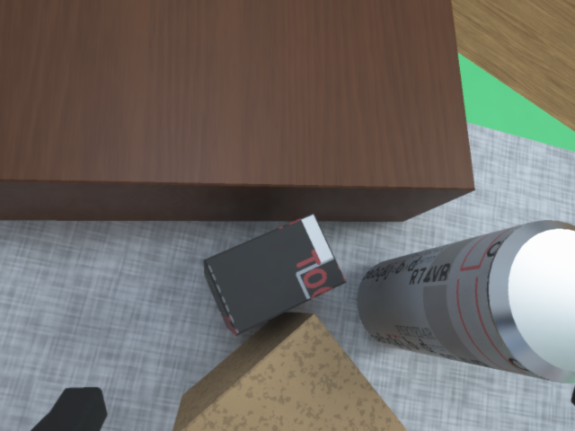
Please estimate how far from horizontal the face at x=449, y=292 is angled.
~90 deg
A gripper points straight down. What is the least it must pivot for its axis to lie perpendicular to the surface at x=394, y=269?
~90 deg
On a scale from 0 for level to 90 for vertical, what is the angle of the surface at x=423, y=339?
~90 deg
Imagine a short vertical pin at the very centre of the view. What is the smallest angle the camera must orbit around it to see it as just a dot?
~16 deg
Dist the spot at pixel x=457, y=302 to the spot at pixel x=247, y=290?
~8 cm
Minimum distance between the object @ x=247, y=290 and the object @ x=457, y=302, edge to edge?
~3 cm
